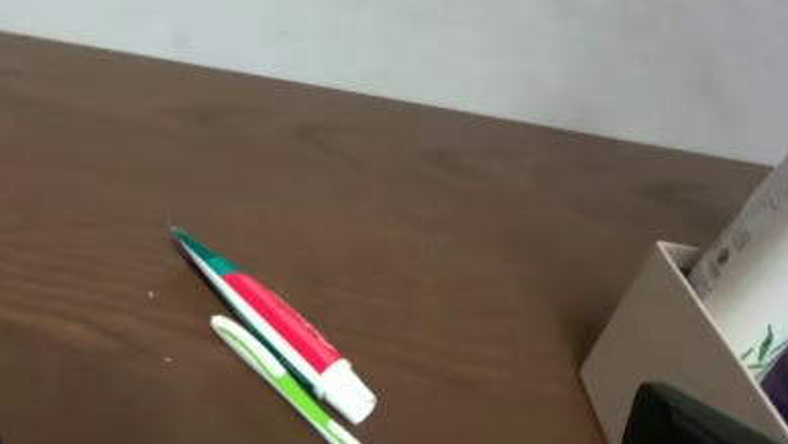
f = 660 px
- Swinging the camera right or left would put the tube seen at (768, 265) farther from the centre of view. Which is it?
= left
- Where, left or right, would the tube be in a left-right mirrored copy of the picture?
= left
